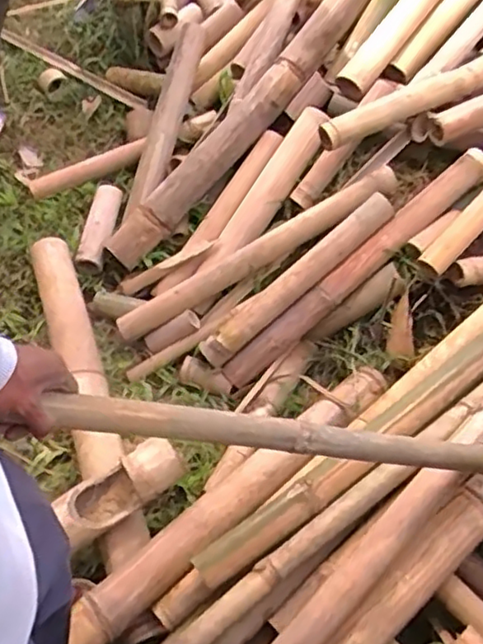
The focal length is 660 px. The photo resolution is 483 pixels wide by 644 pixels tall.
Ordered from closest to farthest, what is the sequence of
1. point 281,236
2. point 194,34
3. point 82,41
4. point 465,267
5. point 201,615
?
point 201,615
point 465,267
point 281,236
point 194,34
point 82,41

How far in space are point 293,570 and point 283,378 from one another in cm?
41.3

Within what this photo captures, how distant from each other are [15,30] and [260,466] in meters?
1.60

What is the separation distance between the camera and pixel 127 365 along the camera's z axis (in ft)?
4.57

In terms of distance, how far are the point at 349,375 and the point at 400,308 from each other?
16.5cm

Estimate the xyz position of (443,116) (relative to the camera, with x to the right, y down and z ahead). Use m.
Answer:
(0.386, -0.395, 1.287)

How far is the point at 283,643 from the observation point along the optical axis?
2.979 feet

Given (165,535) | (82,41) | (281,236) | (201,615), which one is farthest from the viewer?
(82,41)

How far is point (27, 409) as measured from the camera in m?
0.58

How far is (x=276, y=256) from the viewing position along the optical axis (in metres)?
1.39

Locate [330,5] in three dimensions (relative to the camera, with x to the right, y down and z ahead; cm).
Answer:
(20.6, -73.2, 153.3)

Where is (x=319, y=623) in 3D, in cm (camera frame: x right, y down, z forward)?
(10.6, 41.5, 91.8)

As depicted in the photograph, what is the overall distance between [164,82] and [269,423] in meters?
1.18

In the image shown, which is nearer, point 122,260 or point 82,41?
point 122,260

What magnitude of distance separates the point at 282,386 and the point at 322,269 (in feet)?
0.80

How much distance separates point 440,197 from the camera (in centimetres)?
129.5

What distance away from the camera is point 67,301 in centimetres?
138.8

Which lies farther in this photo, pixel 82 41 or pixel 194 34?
pixel 82 41

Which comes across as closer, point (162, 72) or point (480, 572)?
point (480, 572)

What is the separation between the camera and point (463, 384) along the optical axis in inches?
43.00

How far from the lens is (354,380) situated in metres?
1.28

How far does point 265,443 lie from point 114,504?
1.592ft

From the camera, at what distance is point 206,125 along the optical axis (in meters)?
1.66
